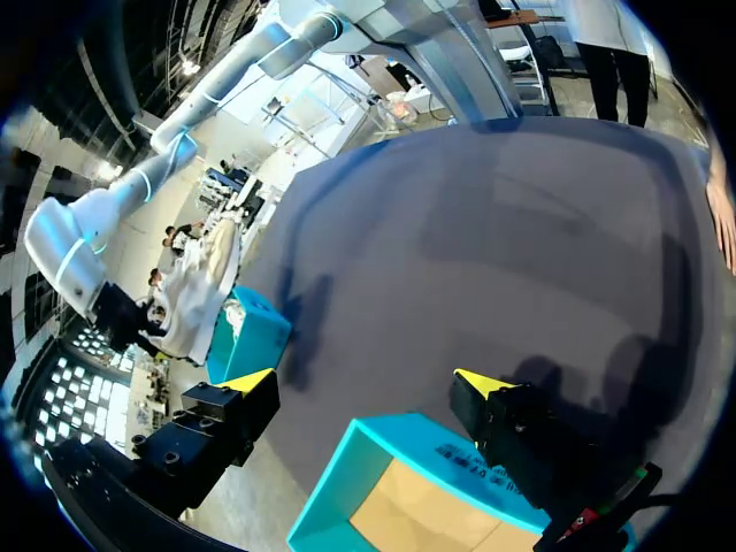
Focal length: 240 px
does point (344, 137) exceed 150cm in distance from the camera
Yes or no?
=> Yes
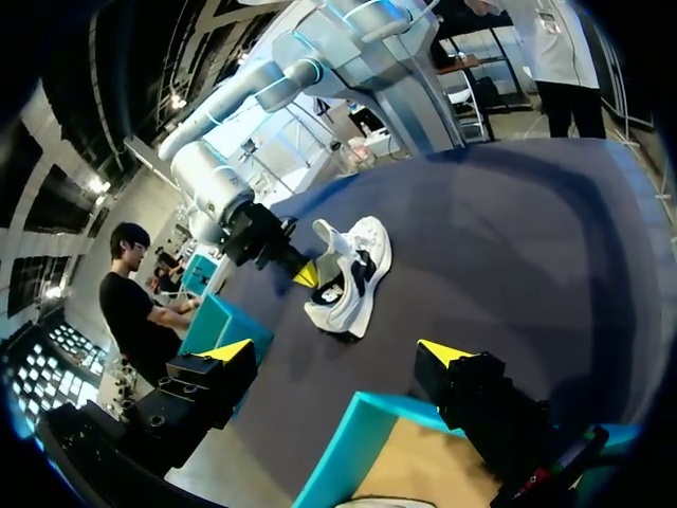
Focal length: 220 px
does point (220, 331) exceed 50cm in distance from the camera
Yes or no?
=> Yes
